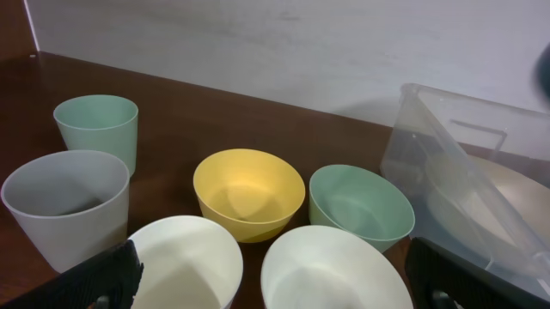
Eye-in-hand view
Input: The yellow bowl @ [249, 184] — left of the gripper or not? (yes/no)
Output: yes
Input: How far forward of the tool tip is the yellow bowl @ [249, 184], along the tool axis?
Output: 235 mm
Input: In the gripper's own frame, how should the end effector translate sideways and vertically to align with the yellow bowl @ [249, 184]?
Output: left by 34 mm, down by 120 mm
